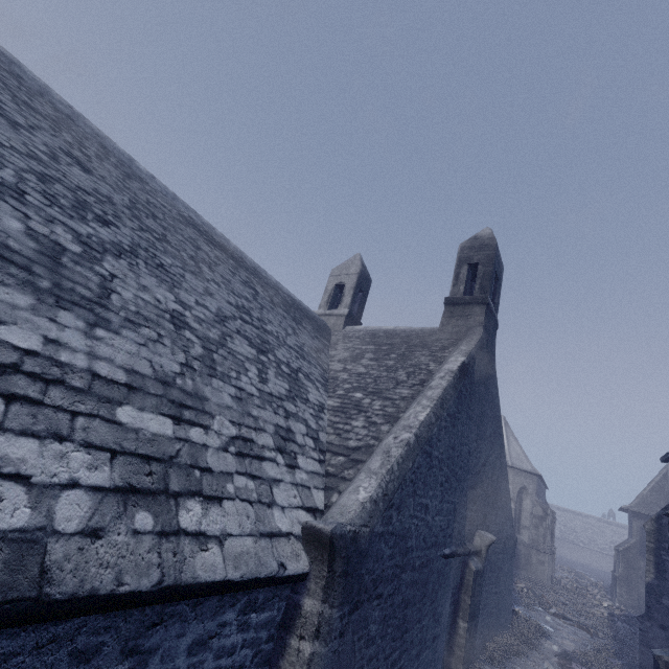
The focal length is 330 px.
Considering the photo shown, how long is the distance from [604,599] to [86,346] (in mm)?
35028

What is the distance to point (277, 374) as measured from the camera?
243 inches

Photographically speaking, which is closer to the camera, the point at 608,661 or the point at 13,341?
the point at 13,341

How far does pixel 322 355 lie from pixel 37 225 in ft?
23.1

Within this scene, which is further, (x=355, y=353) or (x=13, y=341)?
(x=355, y=353)

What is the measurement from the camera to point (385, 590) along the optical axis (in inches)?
175

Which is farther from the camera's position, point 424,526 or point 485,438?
point 485,438

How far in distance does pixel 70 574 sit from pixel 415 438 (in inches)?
174

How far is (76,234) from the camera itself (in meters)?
4.07

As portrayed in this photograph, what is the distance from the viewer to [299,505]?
159 inches

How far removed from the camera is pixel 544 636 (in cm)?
1302

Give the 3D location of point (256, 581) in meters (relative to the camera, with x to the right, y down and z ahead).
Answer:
(-0.67, 2.14, 2.89)

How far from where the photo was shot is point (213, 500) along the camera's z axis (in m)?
3.04

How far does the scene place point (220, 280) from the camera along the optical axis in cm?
706

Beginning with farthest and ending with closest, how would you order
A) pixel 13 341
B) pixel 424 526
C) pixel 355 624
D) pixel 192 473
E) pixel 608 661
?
pixel 608 661, pixel 424 526, pixel 355 624, pixel 192 473, pixel 13 341

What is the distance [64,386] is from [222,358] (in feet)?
7.72

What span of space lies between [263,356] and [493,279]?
27.6 feet

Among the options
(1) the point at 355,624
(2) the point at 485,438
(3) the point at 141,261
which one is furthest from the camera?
(2) the point at 485,438

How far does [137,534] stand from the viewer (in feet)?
7.54

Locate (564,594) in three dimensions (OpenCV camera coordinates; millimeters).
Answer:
(16161, 18213, 23453)

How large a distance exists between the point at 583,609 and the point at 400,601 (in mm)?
22169

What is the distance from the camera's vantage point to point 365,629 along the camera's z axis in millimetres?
3992

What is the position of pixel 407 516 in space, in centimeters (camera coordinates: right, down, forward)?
(108, 271, 497)
